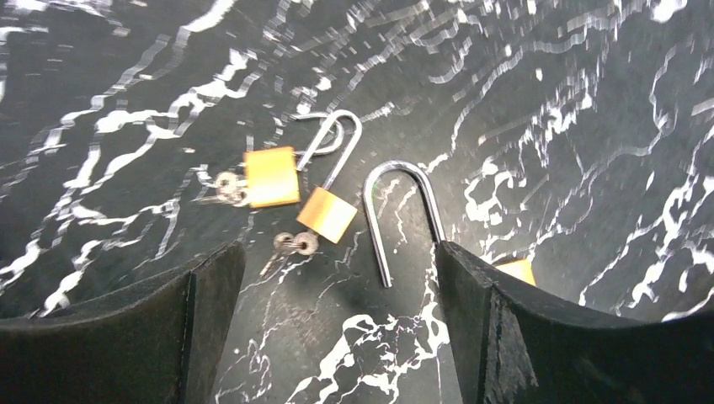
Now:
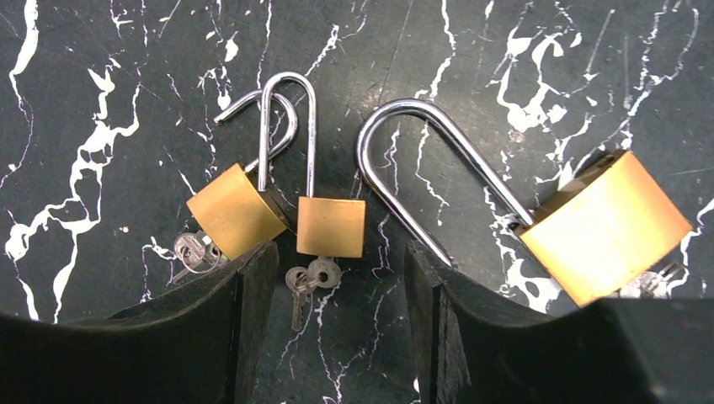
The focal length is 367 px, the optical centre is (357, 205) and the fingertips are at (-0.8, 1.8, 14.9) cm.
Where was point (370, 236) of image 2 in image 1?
[348, 234]
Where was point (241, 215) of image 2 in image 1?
[275, 178]
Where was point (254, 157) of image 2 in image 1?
[303, 149]
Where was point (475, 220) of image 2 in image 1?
[419, 260]
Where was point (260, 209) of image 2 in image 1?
[290, 180]
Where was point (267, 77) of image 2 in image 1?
[337, 110]
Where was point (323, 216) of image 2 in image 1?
[326, 205]
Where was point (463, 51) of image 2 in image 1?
[457, 155]
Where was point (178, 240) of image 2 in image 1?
[222, 174]
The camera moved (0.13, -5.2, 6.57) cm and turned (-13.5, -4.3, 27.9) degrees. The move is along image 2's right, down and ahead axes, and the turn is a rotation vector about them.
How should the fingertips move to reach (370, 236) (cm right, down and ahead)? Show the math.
In image 1: (348, 234)
Lens distortion: small
Corrected for the turn = (348, 234) rotated by (13.5, 4.3, -27.9) degrees = (369, 145)
Shift in y = 145 - 236 = -91 px
Pixels from centre = 145 - 205 = -60 px
Depth = (focal length * move down - pixels from centre * move ahead) / shift = (367 * (-5.2) - (-60) * 6.57) / (-91) = (-1908.4 - (-394.2)) / (-91) = -1514.2 / (-91) = 16.6 cm
Right of the camera = (x - centre x) * depth / focal length = (370 - 357) * 16.6 / 367 = 0.6 cm
Down from the camera = (y - centre y) * depth / focal length = (236 - 205) * 16.6 / 367 = 1.4 cm
From the fingertips = (right, down, depth) - fingertips = (0.6, 1.4, 16.6) - (-0.8, 1.8, 14.9) = (1.4, -0.4, 1.7) cm
Would the fingertips close on that exact spot? maybe
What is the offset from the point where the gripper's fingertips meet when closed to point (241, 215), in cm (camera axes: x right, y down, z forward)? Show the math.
In image 1: (275, 178)
Lens distortion: small
Corrected for the turn = (275, 178) rotated by (13.5, 4.3, -27.9) degrees = (276, 129)
Shift in y = 129 - 215 = -86 px
Pixels from centre = 129 - 205 = -76 px
Depth = (focal length * move down - pixels from centre * move ahead) / shift = (367 * (-5.2) - (-76) * 6.57) / (-86) = (-1908.4 - (-499.32)) / (-86) = -1409.08 / (-86) = 16.4 cm
Right of the camera = (x - centre x) * depth / focal length = (241 - 357) * 16.4 / 367 = -5.2 cm
Down from the camera = (y - centre y) * depth / focal length = (215 - 205) * 16.4 / 367 = 0.4 cm
From the fingertips = (right, down, depth) - fingertips = (-5.2, 0.4, 16.4) - (-0.8, 1.8, 14.9) = (-4.4, -1.4, 1.5) cm
Would the fingertips close on that exact spot? no
